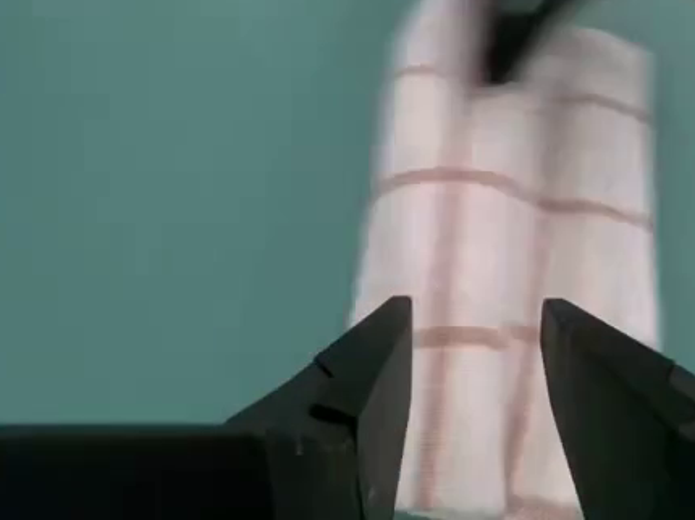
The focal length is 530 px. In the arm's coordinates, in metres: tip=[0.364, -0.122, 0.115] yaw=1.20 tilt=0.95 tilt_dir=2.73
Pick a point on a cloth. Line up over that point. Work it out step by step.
Cloth: at (511, 222)
Where the gripper would land: (441, 429)
Offset right in the picture ≈ 0.034 m
Offset up in the picture ≈ 0.090 m
Picture right, in the arm's axes = (cos(yaw), sin(yaw)) = (cos(1.20), sin(1.20)) = (0.362, 0.932)
Picture up, in the arm's axes = (-sin(yaw), cos(yaw)) = (-0.932, 0.362)
Move = offset right × picture right + offset up × picture up = 0.034 × (0.362, 0.932) + 0.090 × (-0.932, 0.362) = (-0.072, 0.064) m
Target = tip + move = (0.364, -0.122) + (-0.072, 0.064) = (0.292, -0.058) m
Length of the move = √((-0.072)² + 0.064²) = 0.096 m
Lined up before the move (within 0.02 m)? 0.096 ≥ 0.02, so no
